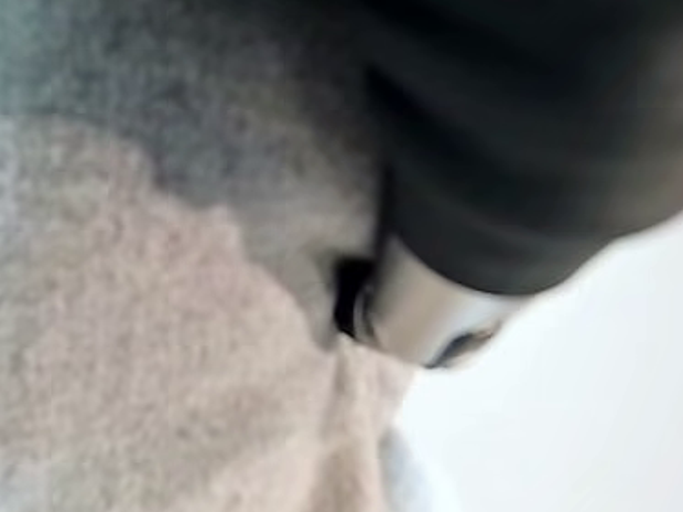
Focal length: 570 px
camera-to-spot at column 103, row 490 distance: 0.086 meters
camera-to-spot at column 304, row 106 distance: 0.086 meters
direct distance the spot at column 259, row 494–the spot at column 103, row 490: 0.027 meters
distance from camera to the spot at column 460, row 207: 0.073 meters
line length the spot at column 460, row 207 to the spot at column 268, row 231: 0.032 meters
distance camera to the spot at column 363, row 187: 0.090 meters
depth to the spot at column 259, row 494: 0.101 meters
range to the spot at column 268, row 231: 0.090 meters
